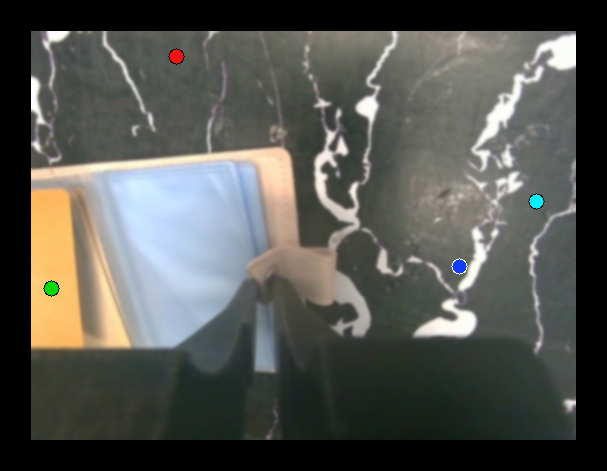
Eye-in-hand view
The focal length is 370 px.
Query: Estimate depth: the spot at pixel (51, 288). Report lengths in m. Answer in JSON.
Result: {"result_m": 0.133}
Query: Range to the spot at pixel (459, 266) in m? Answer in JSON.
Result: {"result_m": 0.142}
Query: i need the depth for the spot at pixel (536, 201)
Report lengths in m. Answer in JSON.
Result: {"result_m": 0.129}
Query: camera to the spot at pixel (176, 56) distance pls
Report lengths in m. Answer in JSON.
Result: {"result_m": 0.126}
